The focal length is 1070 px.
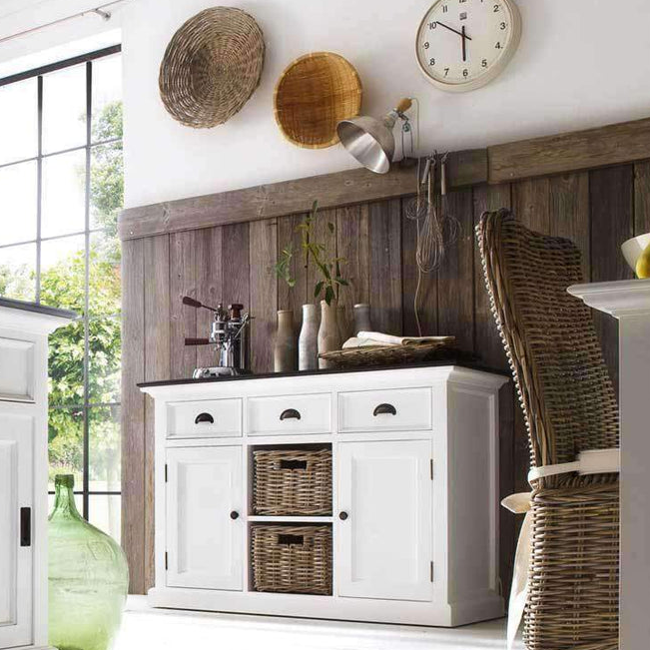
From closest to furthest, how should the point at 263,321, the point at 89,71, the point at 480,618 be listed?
the point at 480,618, the point at 263,321, the point at 89,71

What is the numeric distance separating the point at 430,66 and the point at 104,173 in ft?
7.73

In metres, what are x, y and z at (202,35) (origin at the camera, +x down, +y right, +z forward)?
(-1.31, -0.56, 4.86)

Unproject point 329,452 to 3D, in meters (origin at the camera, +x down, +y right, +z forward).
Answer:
(0.46, 0.02, 3.81)

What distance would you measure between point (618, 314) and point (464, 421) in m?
2.25

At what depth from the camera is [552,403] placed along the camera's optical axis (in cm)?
183

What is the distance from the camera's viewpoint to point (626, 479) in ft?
4.64

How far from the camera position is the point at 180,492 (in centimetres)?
415

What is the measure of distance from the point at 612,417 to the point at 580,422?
262 millimetres

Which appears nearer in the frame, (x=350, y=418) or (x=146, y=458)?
(x=350, y=418)

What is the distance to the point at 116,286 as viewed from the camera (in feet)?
19.5

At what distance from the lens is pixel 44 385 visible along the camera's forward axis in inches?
102

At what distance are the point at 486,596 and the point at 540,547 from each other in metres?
2.08

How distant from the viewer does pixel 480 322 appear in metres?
4.01

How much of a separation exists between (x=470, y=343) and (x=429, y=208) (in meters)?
0.55

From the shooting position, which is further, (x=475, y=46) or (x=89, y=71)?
(x=89, y=71)

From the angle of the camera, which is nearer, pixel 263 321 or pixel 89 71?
pixel 263 321

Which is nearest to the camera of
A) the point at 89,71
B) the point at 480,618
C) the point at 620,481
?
the point at 620,481

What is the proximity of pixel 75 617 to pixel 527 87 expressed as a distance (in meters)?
2.51

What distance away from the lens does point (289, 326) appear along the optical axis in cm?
434

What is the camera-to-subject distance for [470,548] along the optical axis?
366 centimetres

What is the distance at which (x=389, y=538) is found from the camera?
3615 millimetres

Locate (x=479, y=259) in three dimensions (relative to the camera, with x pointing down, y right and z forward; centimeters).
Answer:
(-25, 58, 402)
